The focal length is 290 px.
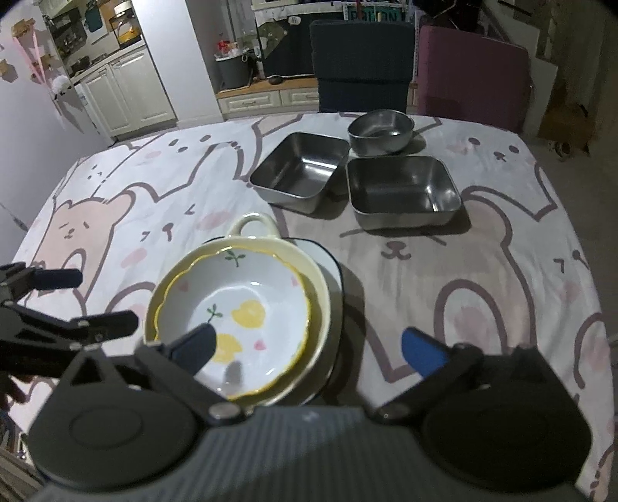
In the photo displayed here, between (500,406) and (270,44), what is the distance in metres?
2.27

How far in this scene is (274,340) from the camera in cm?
26.0

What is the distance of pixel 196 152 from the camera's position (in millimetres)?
519

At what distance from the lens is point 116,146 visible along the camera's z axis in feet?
7.58

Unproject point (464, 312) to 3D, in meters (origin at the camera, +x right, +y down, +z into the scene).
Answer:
(0.170, 0.056, 0.280)

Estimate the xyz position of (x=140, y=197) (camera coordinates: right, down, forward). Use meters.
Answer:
(-0.324, -0.125, 0.470)

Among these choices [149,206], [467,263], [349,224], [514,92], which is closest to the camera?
[467,263]

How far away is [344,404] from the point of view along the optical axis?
0.25 meters

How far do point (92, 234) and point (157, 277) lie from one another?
9.25 inches

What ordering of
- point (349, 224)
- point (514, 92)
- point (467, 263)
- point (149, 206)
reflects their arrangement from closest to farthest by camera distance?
point (467, 263) < point (349, 224) < point (149, 206) < point (514, 92)

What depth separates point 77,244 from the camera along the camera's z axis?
1.412 ft

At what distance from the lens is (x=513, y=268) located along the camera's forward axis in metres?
0.30

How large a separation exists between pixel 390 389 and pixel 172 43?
2408mm

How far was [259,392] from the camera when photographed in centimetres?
20.3

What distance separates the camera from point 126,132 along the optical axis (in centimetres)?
225.4

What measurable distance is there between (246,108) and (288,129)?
1859 mm

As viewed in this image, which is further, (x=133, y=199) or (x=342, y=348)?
(x=133, y=199)

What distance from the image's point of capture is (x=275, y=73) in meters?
1.82

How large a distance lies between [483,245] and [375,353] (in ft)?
0.66

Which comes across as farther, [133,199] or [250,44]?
[250,44]

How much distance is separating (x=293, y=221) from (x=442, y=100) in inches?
67.56

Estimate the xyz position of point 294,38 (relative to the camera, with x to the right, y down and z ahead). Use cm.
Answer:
(-10.4, -156.7, 156.2)

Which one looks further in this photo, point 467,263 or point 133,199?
point 133,199
